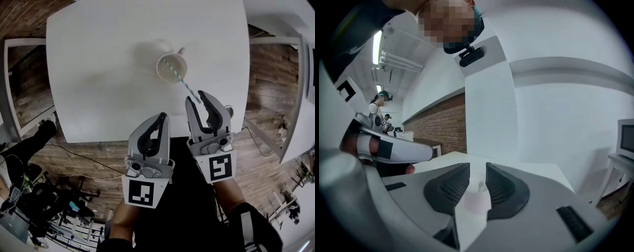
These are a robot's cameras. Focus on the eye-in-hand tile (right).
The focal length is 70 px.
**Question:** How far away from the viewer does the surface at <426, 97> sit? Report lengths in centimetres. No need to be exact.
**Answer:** 119 cm.

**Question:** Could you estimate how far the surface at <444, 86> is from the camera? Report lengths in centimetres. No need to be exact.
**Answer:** 89 cm.

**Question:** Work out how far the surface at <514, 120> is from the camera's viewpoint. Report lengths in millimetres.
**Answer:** 419 mm.

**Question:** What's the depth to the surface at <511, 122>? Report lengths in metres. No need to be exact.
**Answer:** 0.43 m.

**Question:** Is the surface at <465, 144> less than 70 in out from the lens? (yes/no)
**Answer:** Yes.

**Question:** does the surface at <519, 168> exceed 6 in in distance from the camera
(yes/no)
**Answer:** Yes.

